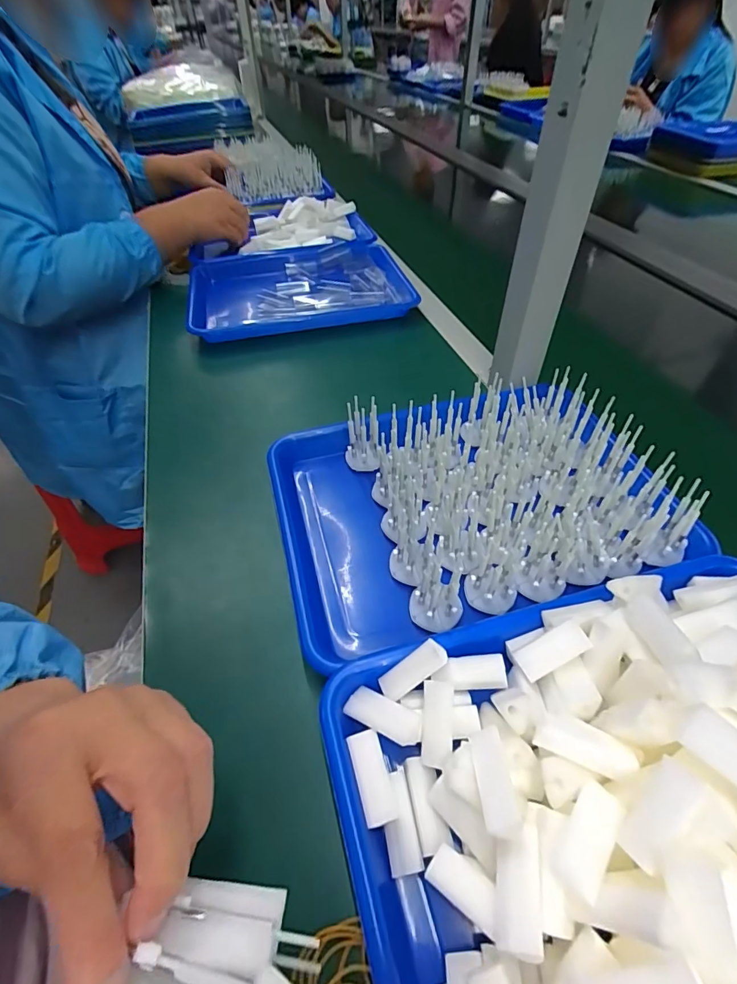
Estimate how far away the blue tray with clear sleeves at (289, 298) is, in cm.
69.9
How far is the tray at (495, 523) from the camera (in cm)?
39.0
